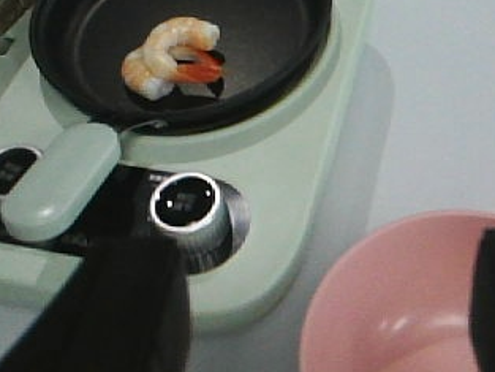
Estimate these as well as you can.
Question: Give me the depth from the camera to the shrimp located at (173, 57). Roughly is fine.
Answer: About 42 centimetres from the camera.

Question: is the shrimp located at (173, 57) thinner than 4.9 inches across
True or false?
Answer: true

